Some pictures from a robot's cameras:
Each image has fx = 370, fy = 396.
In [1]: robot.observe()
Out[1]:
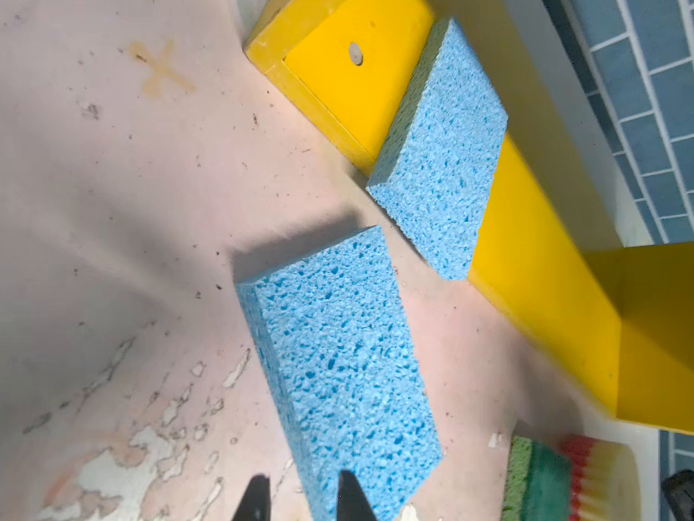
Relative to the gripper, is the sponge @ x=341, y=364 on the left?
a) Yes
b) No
b

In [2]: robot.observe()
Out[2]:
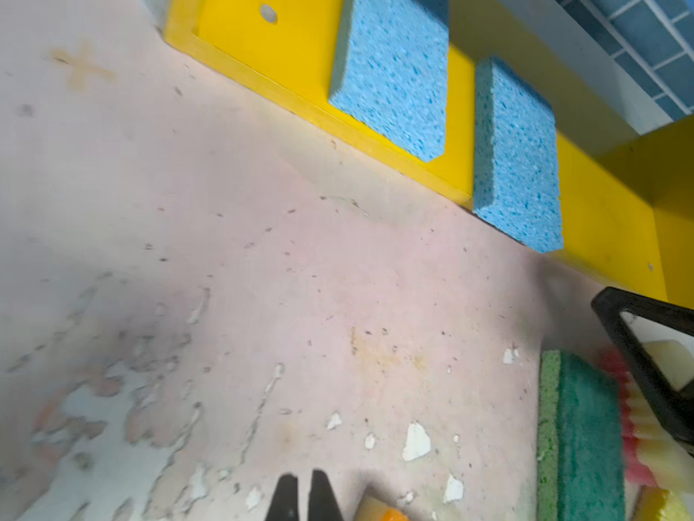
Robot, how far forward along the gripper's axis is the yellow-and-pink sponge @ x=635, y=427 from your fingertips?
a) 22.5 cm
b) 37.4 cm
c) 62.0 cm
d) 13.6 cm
d

